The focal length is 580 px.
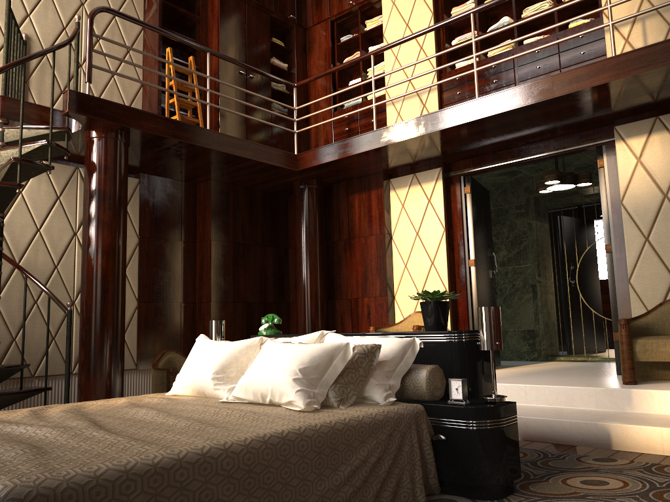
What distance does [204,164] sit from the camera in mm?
5268

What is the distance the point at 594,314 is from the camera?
6.20m

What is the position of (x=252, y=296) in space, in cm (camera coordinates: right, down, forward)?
(-86, 47, 603)

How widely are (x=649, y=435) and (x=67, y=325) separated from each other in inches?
146

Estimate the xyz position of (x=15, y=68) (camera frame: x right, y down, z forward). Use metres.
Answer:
(-2.45, -1.40, 4.45)

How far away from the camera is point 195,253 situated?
5.85 m

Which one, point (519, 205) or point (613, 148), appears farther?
point (519, 205)

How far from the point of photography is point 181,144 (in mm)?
4704

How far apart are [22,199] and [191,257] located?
1.64 m

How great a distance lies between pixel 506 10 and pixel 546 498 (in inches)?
181

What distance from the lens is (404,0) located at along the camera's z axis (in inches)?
229

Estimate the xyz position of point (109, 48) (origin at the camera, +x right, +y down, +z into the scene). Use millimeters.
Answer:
(-2091, -1885, 5382)

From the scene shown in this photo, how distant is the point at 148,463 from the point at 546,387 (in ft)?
9.98

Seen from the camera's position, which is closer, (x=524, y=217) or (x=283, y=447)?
(x=283, y=447)

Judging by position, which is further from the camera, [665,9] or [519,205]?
[519,205]

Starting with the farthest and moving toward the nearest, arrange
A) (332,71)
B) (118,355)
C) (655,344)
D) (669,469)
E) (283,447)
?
(332,71), (118,355), (655,344), (669,469), (283,447)

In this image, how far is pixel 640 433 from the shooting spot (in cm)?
302

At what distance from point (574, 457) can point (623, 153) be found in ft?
8.00

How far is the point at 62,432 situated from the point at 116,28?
4688mm

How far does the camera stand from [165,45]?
5.89 metres

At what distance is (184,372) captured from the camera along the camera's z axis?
2.75 metres

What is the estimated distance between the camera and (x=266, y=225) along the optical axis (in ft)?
20.6

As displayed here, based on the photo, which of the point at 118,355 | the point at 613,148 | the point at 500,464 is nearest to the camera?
the point at 500,464
